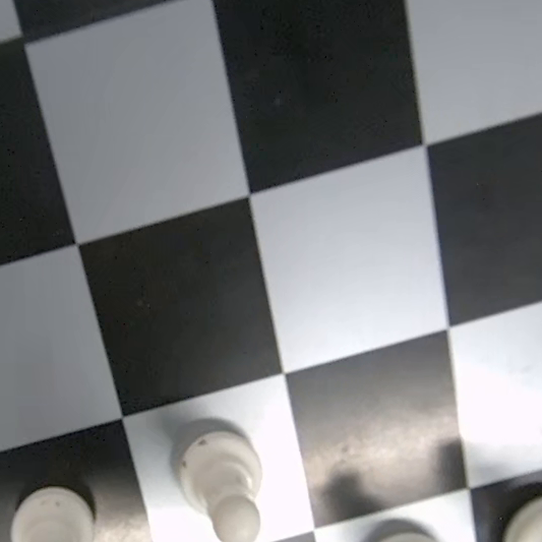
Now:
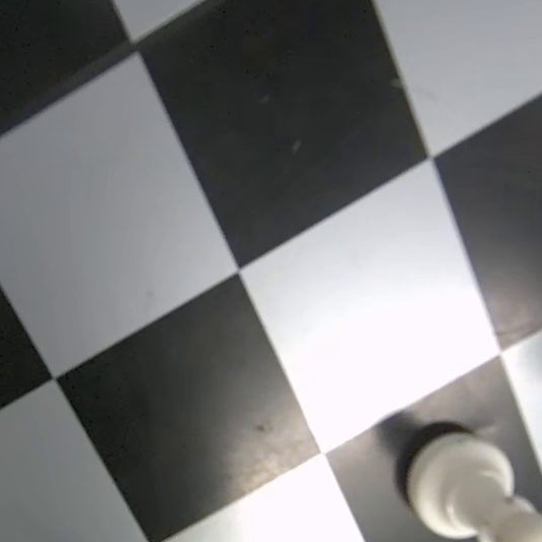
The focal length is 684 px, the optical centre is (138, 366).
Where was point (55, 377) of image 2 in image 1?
[426, 145]
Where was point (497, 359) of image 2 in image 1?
out of view
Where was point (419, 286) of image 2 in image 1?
out of view
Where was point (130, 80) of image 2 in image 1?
out of view
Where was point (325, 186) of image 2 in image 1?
out of view
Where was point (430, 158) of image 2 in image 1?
out of view
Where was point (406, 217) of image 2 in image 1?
out of view
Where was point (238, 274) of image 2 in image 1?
out of view
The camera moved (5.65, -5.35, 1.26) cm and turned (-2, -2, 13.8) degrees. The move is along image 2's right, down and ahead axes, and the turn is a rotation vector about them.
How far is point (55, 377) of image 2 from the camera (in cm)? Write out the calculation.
In image 1: (426, 145)
Lens distortion: small, but non-square pixels can throw off triangulation
Depth ~ 10.4 cm
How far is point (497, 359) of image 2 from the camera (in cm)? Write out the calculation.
In image 1: out of view, so can't triangulate
Depth ~ 10.9 cm
